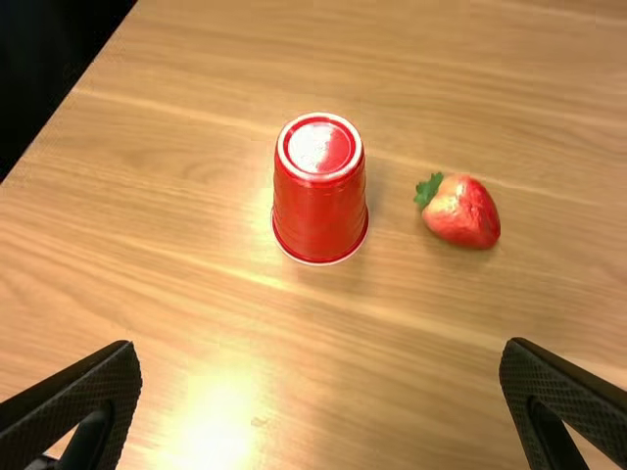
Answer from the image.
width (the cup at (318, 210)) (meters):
0.069
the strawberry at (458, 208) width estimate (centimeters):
6.5
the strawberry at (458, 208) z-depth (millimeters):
322
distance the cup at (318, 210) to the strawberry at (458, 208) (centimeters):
12.4
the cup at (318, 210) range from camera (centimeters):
28.3
